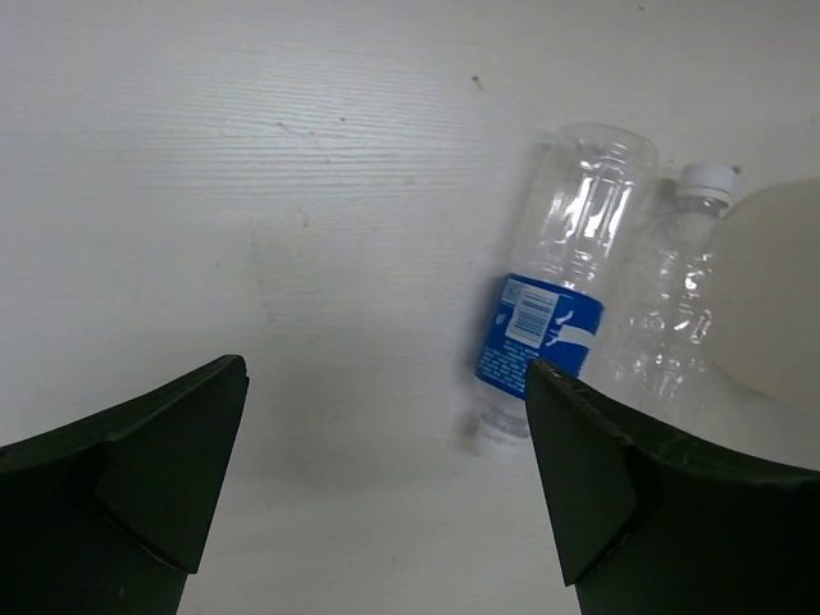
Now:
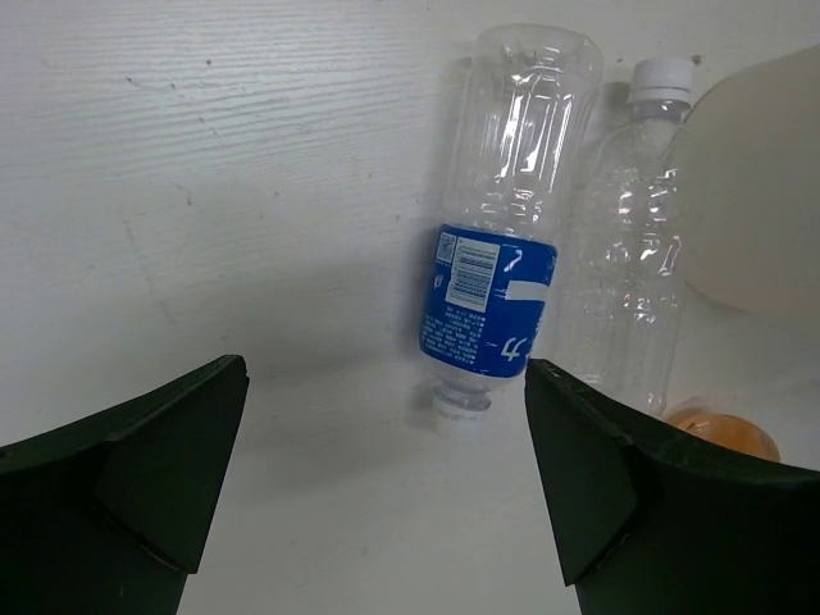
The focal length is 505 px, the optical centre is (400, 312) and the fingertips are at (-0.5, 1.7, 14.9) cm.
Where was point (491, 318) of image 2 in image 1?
[543, 354]
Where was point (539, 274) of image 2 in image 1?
[588, 323]
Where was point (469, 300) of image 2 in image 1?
[526, 337]
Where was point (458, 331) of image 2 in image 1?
[513, 362]
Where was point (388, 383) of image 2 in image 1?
[441, 406]
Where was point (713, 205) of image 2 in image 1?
[741, 290]
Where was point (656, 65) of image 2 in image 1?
[701, 169]
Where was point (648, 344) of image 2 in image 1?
[675, 401]
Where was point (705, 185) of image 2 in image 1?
[736, 272]
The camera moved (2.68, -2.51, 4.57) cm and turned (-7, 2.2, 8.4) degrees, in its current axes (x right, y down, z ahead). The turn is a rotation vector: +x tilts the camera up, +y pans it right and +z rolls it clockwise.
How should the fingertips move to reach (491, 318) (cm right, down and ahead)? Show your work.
Same point in image 1: (543, 354)
Lens distortion: small
With the camera's turn undone = (543, 354) rotated by (7, -2.2, -8.4) degrees = (522, 273)
Disparity in y = 273 - 318 = -45 px
Pixels from centre = 273 - 312 = -39 px
Depth = (focal length × move down - pixels from centre × move ahead) / disparity = (505 × (-2.51) - (-39) × 4.57) / (-45) = (-1267.55 - (-178.23)) / (-45) = -1089.32 / (-45) = 24.2 cm
Right of the camera = (x - centre x) × depth / focal length = (491 - 400) × 24.2 / 505 = 4.4 cm
Down from the camera = (y - centre y) × depth / focal length = (318 - 312) × 24.2 / 505 = 0.3 cm
Offset = (right, down, depth) - fingertips = (4.4, 0.3, 24.2) - (-0.5, 1.7, 14.9) = (4.9, -1.4, 9.3) cm
Between the fingers? no
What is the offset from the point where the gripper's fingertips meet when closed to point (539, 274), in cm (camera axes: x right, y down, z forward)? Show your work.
Same point in image 1: (588, 323)
Lens distortion: small
With the camera's turn undone = (588, 323) rotated by (7, -2.2, -8.4) degrees = (563, 235)
Disparity in y = 235 - 274 = -39 px
Pixels from centre = 235 - 312 = -77 px
Depth = (focal length × move down - pixels from centre × move ahead) / disparity = (505 × (-2.51) - (-77) × 4.57) / (-39) = (-1267.55 - (-351.89)) / (-39) = -915.66 / (-39) = 23.5 cm
Right of the camera = (x - centre x) × depth / focal length = (539 - 400) × 23.5 / 505 = 6.5 cm
Down from the camera = (y - centre y) × depth / focal length = (274 - 312) × 23.5 / 505 = -1.8 cm
Offset = (right, down, depth) - fingertips = (6.5, -1.8, 23.5) - (-0.5, 1.7, 14.9) = (7.0, -3.5, 8.6) cm
Between the fingers? no
